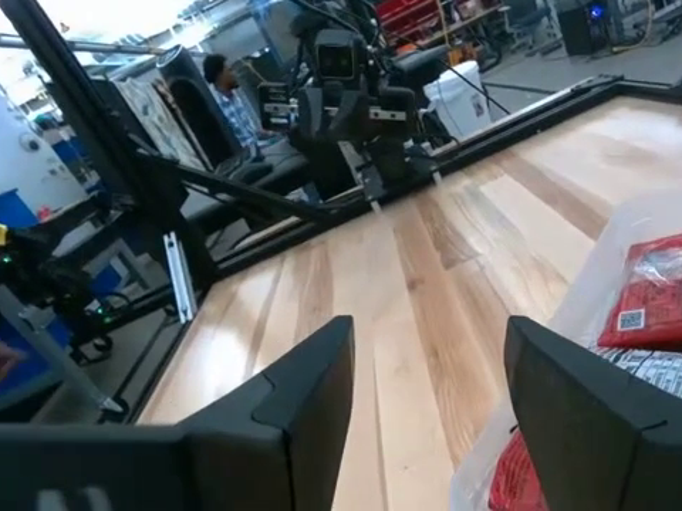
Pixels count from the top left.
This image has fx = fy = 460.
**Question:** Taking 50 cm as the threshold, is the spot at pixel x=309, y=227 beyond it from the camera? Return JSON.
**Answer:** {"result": true}

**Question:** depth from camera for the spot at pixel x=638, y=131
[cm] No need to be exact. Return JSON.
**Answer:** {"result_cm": 57}

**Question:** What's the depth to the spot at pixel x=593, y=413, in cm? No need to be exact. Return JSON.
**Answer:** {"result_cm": 6}

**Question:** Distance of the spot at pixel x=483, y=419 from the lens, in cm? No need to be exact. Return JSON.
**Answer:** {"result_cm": 31}

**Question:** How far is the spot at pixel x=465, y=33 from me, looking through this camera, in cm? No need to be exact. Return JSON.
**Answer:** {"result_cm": 372}

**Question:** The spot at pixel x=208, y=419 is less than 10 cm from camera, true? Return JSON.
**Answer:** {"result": true}

